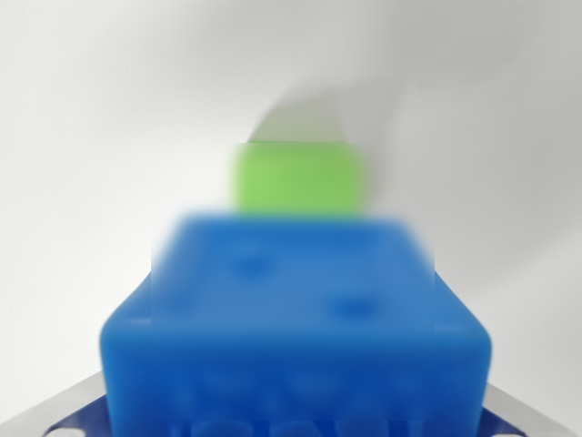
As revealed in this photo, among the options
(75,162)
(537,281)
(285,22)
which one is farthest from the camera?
(537,281)

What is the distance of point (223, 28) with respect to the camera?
0.23m

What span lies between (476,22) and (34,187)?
0.24m

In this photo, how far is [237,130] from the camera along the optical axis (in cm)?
24.0

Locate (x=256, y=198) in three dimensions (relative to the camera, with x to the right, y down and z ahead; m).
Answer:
(-0.018, -0.010, 0.200)

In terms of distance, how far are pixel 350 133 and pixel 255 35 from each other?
0.07 m

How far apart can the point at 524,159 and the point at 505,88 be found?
0.128ft

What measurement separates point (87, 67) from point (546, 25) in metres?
0.23

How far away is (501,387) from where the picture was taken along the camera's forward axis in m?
0.29

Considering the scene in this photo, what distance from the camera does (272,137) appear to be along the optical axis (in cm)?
24.1

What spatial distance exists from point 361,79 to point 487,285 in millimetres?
137

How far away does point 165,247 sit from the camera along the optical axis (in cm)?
25.9

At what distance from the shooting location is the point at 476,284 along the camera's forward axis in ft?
0.87

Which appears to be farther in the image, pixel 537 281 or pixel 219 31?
pixel 537 281

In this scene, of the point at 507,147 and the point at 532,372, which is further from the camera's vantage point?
the point at 532,372

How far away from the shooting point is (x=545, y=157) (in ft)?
0.80

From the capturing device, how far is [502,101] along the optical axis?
235 mm

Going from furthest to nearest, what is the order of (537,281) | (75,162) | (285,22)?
(537,281) → (75,162) → (285,22)

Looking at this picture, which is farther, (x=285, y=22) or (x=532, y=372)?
(x=532, y=372)

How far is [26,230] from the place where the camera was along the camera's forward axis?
256 mm

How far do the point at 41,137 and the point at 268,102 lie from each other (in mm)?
120

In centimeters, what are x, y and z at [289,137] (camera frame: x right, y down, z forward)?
(-0.5, -4.3, 24.1)

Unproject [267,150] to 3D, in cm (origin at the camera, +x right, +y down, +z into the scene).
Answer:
(-1.5, -3.3, 22.0)
